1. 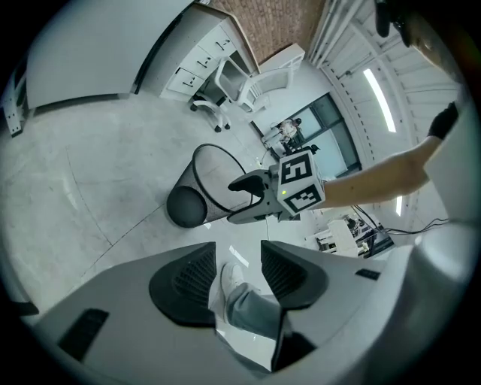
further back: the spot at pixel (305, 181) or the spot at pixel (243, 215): spot at pixel (243, 215)
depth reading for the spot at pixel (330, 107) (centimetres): 245.7
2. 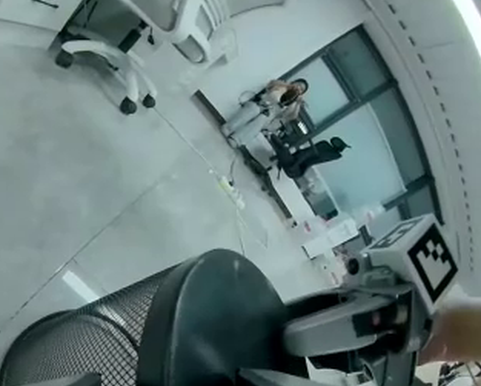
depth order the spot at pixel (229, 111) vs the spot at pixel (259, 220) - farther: spot at pixel (229, 111)
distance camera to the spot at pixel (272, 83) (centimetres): 313.3
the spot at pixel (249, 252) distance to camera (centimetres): 114.9
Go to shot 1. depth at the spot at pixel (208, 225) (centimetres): 50.8
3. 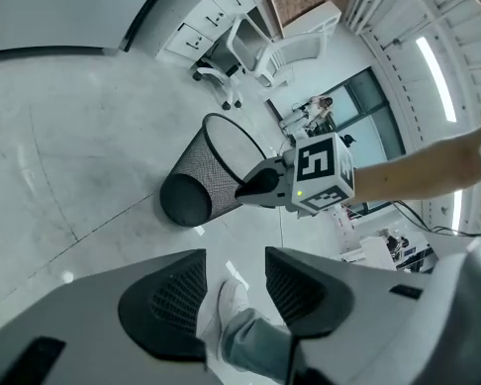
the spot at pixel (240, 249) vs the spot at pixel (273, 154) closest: spot at pixel (240, 249)
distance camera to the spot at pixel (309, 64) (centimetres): 233.6
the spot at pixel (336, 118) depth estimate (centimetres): 297.1
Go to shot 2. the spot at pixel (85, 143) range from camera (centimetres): 53.2
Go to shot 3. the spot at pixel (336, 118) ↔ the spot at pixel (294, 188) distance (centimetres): 398.5
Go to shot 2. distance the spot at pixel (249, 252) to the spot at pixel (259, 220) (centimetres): 63.7
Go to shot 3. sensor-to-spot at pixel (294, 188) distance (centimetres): 18.8
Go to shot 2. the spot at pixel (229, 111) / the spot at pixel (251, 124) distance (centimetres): 49.4
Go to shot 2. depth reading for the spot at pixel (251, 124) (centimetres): 305.2
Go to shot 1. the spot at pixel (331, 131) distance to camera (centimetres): 278.4
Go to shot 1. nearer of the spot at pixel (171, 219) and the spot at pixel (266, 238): spot at pixel (171, 219)
